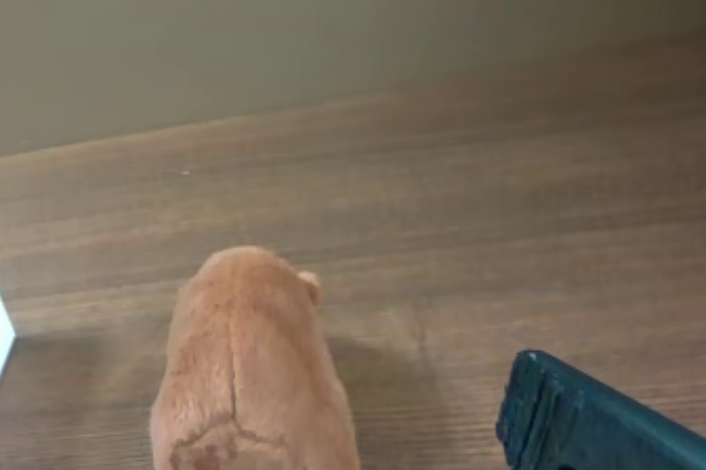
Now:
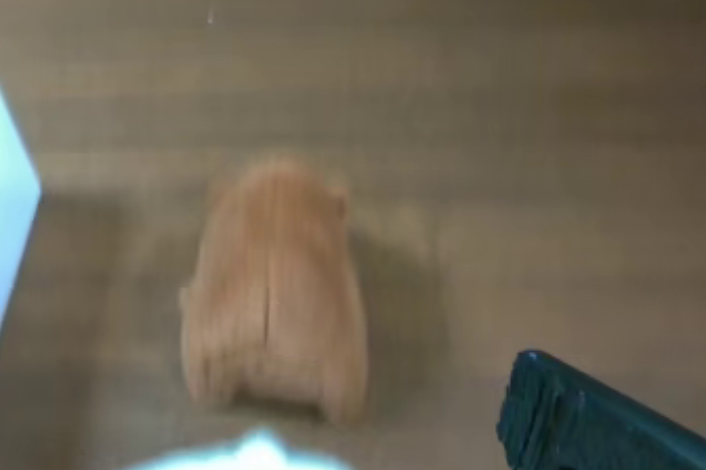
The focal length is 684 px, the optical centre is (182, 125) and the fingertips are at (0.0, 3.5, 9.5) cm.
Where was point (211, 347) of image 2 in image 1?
[178, 433]
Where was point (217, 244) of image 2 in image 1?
[180, 325]
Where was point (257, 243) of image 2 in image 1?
[217, 312]
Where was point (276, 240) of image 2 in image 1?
[237, 306]
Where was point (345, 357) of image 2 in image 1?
[327, 433]
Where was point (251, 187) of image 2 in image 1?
[211, 265]
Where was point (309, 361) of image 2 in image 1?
[285, 435]
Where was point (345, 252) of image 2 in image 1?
[319, 335]
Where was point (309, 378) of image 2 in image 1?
[289, 458]
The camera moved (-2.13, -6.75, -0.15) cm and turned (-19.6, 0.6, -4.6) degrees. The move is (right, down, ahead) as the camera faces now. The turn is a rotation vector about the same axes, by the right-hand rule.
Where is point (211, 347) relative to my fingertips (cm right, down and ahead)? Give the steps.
Same point in image 1: (178, 433)
Lens distortion: small
Corrected for the turn = (178, 433) rotated by (19.6, -0.6, 4.6) degrees = (158, 179)
Parallax in y = 179 - 347 = -168 px
Pixels from centre = 179 - 125 = 54 px
Depth = (focal length × move down - pixels from centre × move ahead) / parallax = (684 × (-6.75) - 54 × (-0.15)) / (-168) = (-4617 - (-8.1)) / (-168) = -4608.9 / (-168) = 27.4 cm
Right of the camera = (x - centre x) × depth / focal length = (211 - 182) × 27.4 / 684 = 1.2 cm
Down from the camera = (y - centre y) × depth / focal length = (347 - 125) × 27.4 / 684 = 8.9 cm
Offset = (right, down, depth) - fingertips = (1.2, 8.9, 27.4) - (0.0, 3.5, 9.5) = (1.2, 5.4, 17.9) cm
Between the fingers? no
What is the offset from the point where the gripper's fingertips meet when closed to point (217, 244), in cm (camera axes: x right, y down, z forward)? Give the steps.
Same point in image 1: (180, 325)
Lens distortion: small
Corrected for the turn = (180, 325) rotated by (19.6, -0.6, 4.6) degrees = (167, 85)
Parallax in y = 85 - 244 = -159 px
Pixels from centre = 85 - 125 = -40 px
Depth = (focal length × move down - pixels from centre × move ahead) / parallax = (684 × (-6.75) - (-40) × (-0.15)) / (-159) = (-4617 - 6) / (-159) = -4623 / (-159) = 29.1 cm
Right of the camera = (x - centre x) × depth / focal length = (217 - 182) × 29.1 / 684 = 1.5 cm
Down from the camera = (y - centre y) × depth / focal length = (244 - 125) × 29.1 / 684 = 5.1 cm
Offset = (right, down, depth) - fingertips = (1.5, 5.1, 29.1) - (0.0, 3.5, 9.5) = (1.5, 1.6, 19.6) cm
Between the fingers? no
